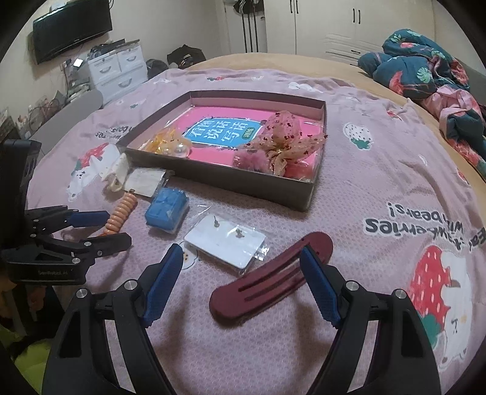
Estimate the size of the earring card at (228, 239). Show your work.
Physical size ≈ 7.0 cm
Edge pixels: (196, 223), (264, 259)
Size in the image = √((264 - 196)² + (259 - 223)²) = 77 px
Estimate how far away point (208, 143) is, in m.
0.275
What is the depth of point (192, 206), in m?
0.196
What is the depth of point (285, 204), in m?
0.187
